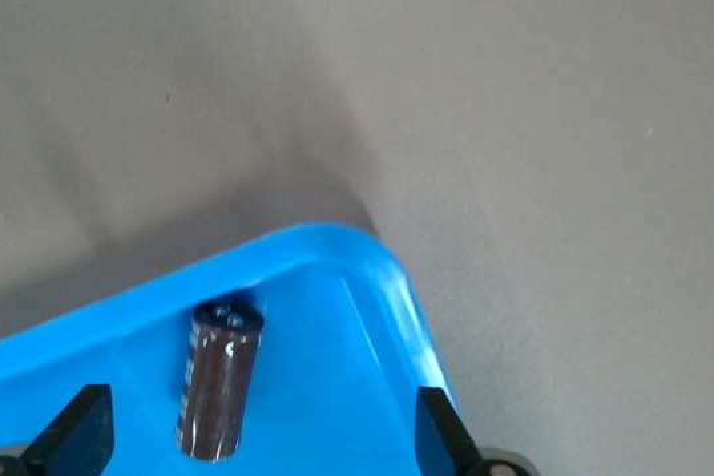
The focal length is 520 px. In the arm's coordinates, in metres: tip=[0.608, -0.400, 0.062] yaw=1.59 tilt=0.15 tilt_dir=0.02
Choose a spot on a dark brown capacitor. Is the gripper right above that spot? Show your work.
Dark brown capacitor: pixel (221, 379)
Where the gripper would land: (273, 325)
Gap right in the image ≈ -0.020 m
Gap up in the image ≈ -0.011 m
Image right, in the arm's axes = (cos(yaw), sin(yaw)) = (cos(1.59), sin(1.59)) = (-0.019, 1.000)
Image up, in the arm's axes = (-sin(yaw), cos(yaw)) = (-1.000, -0.019)
Move = gap right · image right + gap up · image up = -0.020 · (-0.019, 1.000) + (-0.011) · (-1.000, -0.019) = (0.011, -0.020) m
New position = tip + move = (0.608, -0.400) + (0.011, -0.020) = (0.619, -0.420) m
Distance to move = √(0.011² + (-0.020)²) = 0.023 m
Lined up (within 0.02 m)? 0.023 ≥ 0.02, so no
